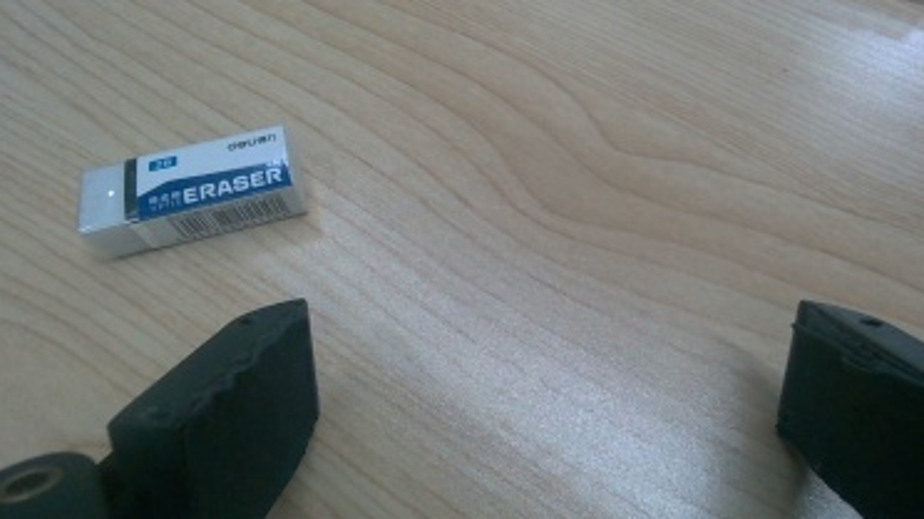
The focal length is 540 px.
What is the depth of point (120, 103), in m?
0.138
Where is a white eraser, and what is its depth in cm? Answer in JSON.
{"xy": [190, 192], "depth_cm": 11.1}
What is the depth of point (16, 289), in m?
0.112
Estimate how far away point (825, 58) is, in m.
0.146
